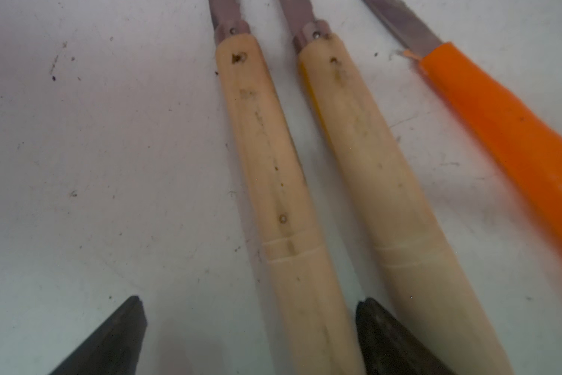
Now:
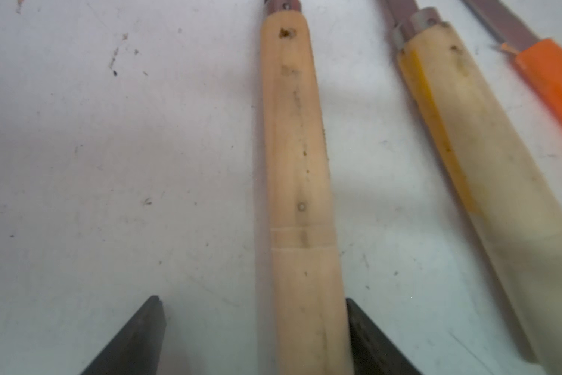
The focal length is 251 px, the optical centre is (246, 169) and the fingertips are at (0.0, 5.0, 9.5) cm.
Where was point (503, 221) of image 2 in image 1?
[373, 226]
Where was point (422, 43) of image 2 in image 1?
[307, 56]
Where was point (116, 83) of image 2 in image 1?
[54, 88]
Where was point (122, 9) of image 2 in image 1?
[63, 19]
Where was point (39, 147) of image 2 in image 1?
out of view
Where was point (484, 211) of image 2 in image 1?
[365, 217]
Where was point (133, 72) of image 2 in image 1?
[69, 77]
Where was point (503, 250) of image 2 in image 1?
[382, 254]
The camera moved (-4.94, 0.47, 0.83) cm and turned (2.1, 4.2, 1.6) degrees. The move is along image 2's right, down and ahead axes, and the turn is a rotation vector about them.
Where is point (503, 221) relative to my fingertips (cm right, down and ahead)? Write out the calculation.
In image 1: (373, 226)
Lens distortion: small
Corrected for the turn = (373, 226) rotated by (-2.1, -4.2, -1.6) degrees = (353, 230)
Parallax in x = 353 - 503 = -150 px
Pixels from centre = 353 - 246 = 107 px
Depth = (focal length * move right - pixels from centre * move ahead) / parallax = (251 * (-4.94) - 107 * 0.83) / (-150) = (-1239.94 - 88.81) / (-150) = -1328.75 / (-150) = 8.9 cm
Right of the camera = (x - centre x) * depth / focal length = (503 - 246) * 8.9 / 251 = 9.1 cm
Down from the camera = (y - centre y) * depth / focal length = (221 - 169) * 8.9 / 251 = 1.8 cm
From the fingertips = (right, down, depth) - fingertips = (9.1, 1.8, 8.9) - (0.0, 5.0, 9.5) = (9.1, -3.2, -0.6) cm
Between the fingers? no
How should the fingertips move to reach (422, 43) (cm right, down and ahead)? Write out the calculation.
In image 1: (307, 56)
Lens distortion: small
Corrected for the turn = (307, 56) rotated by (-2.1, -4.2, -1.6) degrees = (284, 67)
Parallax in x = 284 - 422 = -138 px
Pixels from centre = 284 - 246 = 38 px
Depth = (focal length * move right - pixels from centre * move ahead) / parallax = (251 * (-4.94) - 38 * 0.83) / (-138) = (-1239.94 - 31.54) / (-138) = -1271.48 / (-138) = 9.2 cm
Right of the camera ~ 6.5 cm
Down from the camera ~ -4.3 cm
From the fingertips = (right, down, depth) - fingertips = (6.5, -4.3, 9.2) - (0.0, 5.0, 9.5) = (6.5, -9.3, -0.3) cm
Between the fingers? no
